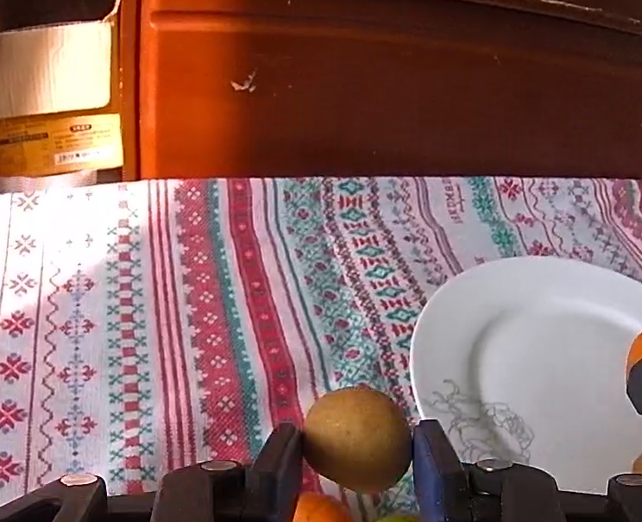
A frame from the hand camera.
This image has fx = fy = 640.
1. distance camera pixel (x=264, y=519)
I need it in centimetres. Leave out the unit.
10
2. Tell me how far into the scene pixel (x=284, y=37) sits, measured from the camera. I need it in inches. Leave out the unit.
14
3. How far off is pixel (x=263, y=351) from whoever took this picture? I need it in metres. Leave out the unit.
0.30
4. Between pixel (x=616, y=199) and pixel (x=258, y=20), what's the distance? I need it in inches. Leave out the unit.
12
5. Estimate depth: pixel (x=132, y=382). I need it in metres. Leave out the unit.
0.28
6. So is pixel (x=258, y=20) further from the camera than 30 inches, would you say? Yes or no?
no
